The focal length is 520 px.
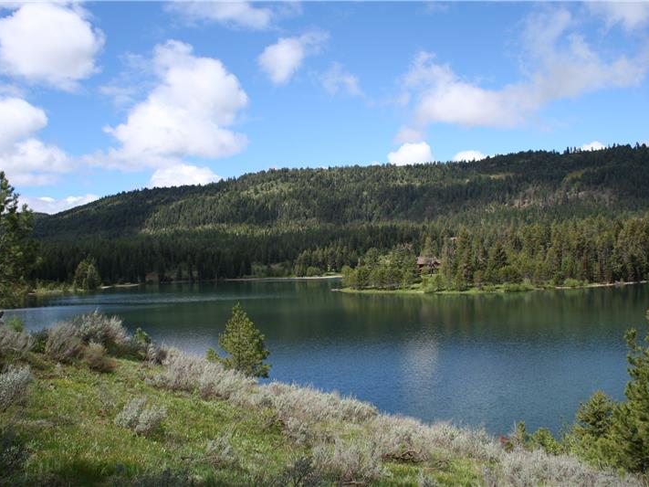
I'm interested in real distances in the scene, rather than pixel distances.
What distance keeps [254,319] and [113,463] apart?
67155mm

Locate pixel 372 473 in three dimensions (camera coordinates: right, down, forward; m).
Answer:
(0.74, 3.55, 8.04)

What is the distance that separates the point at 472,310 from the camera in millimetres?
79488

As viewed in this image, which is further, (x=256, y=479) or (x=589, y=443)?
(x=589, y=443)

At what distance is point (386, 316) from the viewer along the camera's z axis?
247ft

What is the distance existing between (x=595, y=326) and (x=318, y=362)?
34.0 m

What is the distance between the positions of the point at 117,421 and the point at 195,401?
3.22 m

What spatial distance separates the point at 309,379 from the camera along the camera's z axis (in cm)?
4024

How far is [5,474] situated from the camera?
211 inches

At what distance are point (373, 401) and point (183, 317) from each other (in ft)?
153

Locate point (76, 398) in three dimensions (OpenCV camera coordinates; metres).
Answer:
(-4.79, 3.00, 10.02)

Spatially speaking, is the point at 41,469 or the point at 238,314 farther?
the point at 238,314

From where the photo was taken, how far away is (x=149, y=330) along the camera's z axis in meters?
63.1

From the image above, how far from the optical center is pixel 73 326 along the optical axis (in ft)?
50.6

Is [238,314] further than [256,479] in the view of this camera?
Yes

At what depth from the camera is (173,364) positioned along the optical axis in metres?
15.9

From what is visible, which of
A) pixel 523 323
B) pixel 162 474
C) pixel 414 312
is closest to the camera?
pixel 162 474

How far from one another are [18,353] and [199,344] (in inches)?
1663

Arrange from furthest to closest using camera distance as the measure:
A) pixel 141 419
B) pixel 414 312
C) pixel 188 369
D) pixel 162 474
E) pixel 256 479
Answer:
pixel 414 312 → pixel 188 369 → pixel 141 419 → pixel 256 479 → pixel 162 474

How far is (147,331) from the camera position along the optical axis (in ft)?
204

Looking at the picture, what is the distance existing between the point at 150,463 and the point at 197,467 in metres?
0.66

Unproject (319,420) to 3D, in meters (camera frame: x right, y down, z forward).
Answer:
(-0.14, 4.39, 12.90)

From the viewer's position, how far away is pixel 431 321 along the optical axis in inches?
2723
